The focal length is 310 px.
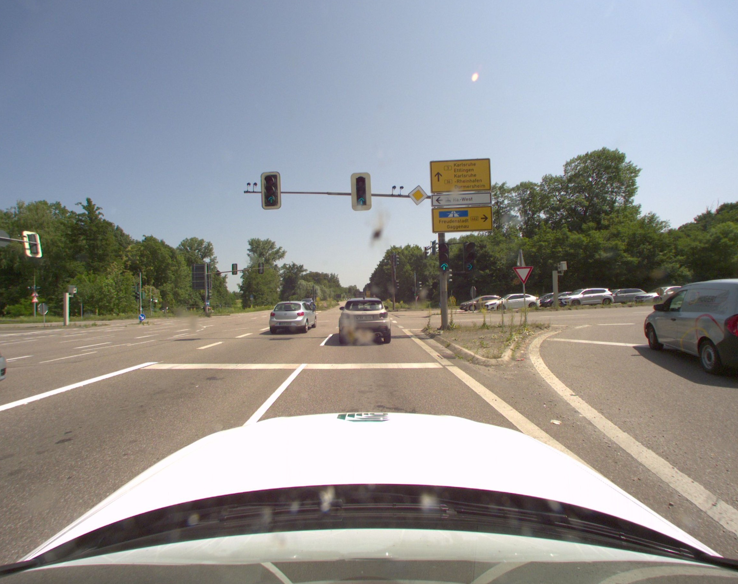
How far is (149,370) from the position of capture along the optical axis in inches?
258

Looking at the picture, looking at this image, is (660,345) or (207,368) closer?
(207,368)

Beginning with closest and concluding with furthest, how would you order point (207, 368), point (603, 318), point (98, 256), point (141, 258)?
point (207, 368), point (603, 318), point (98, 256), point (141, 258)

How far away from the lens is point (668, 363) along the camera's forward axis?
22.6 feet

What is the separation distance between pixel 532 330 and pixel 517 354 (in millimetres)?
4797

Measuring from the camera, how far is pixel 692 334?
665 centimetres

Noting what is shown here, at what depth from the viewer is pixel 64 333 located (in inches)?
815

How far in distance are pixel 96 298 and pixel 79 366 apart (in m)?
49.9

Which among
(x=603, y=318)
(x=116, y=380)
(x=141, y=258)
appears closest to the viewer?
(x=116, y=380)

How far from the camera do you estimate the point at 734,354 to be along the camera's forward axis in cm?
554

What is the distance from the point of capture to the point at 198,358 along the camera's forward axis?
8.00 m

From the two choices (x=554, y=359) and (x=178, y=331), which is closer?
(x=554, y=359)

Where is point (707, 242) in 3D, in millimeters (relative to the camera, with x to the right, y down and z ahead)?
(46218, -6664, 44409)

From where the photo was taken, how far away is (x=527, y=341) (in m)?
10.0

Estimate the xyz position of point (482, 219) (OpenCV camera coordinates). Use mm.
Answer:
(4507, -2841, 12631)

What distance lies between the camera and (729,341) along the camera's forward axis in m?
5.60

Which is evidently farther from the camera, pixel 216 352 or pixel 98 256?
pixel 98 256

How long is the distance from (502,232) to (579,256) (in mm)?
14165

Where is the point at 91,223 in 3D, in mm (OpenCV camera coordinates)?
(-53075, -12820, 57836)

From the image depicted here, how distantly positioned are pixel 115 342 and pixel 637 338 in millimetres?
19659

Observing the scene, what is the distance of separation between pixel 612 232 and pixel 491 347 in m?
46.5

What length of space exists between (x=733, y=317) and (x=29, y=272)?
8442cm

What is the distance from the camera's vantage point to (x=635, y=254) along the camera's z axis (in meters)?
42.6
